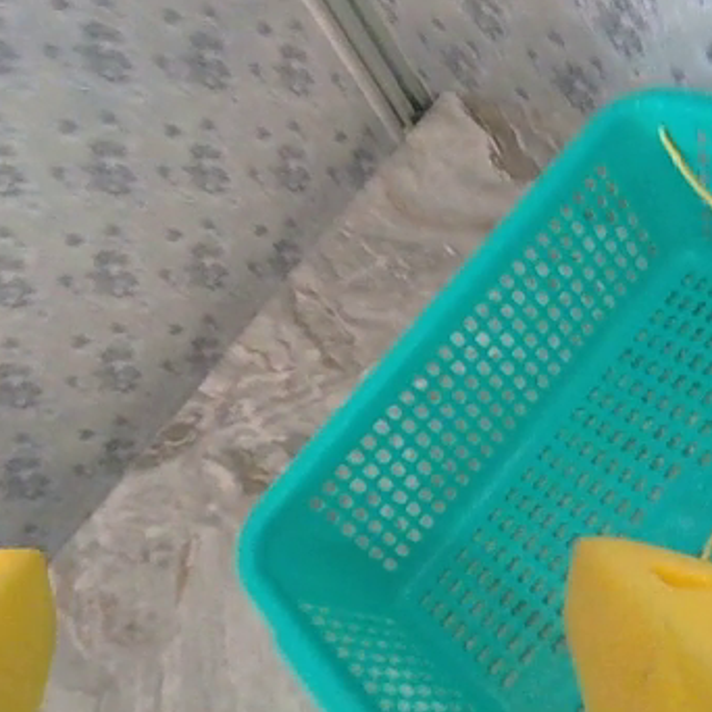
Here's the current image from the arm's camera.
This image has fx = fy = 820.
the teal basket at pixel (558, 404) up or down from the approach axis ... down
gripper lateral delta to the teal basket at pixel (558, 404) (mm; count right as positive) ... 153
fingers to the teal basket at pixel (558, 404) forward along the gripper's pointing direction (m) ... 0.331
